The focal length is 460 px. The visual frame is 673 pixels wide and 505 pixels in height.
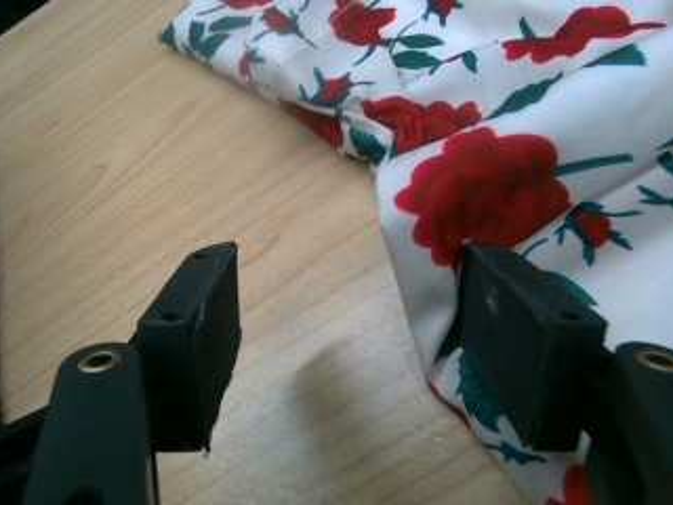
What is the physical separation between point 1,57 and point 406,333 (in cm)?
34.9

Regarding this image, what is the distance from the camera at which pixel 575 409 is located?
0.231ft

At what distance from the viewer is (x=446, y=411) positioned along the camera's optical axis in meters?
0.102

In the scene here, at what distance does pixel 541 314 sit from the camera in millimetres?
70

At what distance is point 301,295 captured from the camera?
12.8cm

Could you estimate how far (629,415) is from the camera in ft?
0.198

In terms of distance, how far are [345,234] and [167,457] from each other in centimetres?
7.5

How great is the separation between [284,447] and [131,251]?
0.092 m

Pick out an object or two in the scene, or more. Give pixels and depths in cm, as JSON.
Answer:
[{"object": "fabric", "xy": [598, 177], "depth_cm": 11.2}]

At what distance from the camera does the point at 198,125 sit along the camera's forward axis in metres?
0.184

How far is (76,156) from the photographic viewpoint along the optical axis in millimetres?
201

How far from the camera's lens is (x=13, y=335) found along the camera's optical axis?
155mm

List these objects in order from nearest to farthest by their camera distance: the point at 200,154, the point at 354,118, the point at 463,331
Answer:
1. the point at 463,331
2. the point at 354,118
3. the point at 200,154

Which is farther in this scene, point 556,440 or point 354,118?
point 354,118

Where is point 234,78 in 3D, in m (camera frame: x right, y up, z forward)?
(-0.043, 0.072, 0.187)

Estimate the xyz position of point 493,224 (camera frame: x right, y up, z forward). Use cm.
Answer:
(3.3, 0.6, 9.8)

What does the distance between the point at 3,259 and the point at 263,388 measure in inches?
5.50

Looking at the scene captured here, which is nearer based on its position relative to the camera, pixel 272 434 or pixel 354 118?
pixel 272 434
